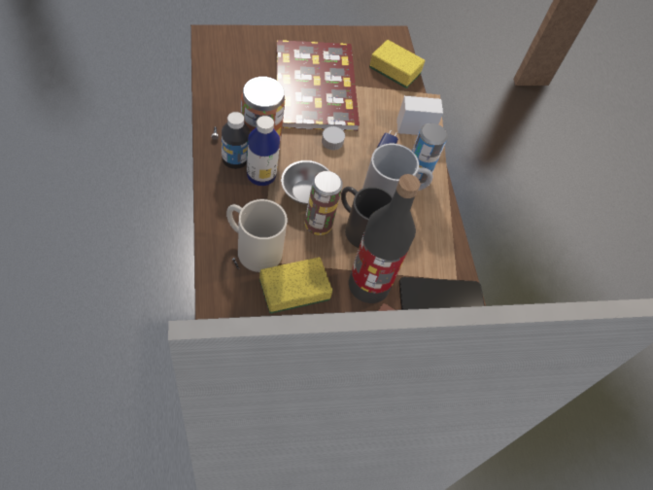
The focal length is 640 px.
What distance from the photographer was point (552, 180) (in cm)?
224.8

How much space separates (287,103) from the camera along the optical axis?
1346mm

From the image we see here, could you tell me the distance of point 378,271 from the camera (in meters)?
1.044

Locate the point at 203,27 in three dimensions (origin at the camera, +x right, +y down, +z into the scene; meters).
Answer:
(-0.285, -0.504, 1.465)

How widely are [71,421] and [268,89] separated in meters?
1.004

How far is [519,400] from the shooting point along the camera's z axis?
895 millimetres

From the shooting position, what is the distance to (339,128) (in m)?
1.322

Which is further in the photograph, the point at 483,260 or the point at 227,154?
the point at 483,260

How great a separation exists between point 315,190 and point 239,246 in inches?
6.55

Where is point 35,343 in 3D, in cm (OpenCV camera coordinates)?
(-79.3, 26.9, 169.1)

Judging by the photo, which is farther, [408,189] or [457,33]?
[457,33]

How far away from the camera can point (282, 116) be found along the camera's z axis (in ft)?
4.046

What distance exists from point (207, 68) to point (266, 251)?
534 mm

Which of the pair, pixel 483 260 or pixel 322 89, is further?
pixel 483 260

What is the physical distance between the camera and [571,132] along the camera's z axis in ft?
7.821

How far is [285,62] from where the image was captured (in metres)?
1.411

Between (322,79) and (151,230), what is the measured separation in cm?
81.4
